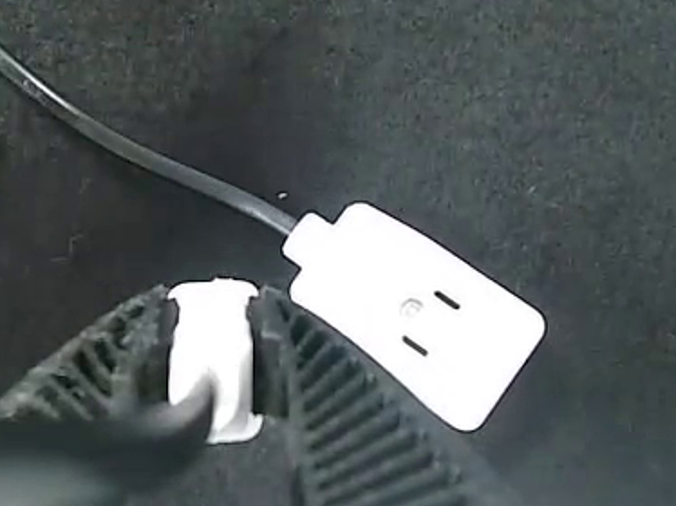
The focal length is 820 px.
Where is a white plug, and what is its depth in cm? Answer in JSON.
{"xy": [454, 335], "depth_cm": 17.0}
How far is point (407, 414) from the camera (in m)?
0.10
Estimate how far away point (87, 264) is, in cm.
20.4
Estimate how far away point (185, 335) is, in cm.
12.5
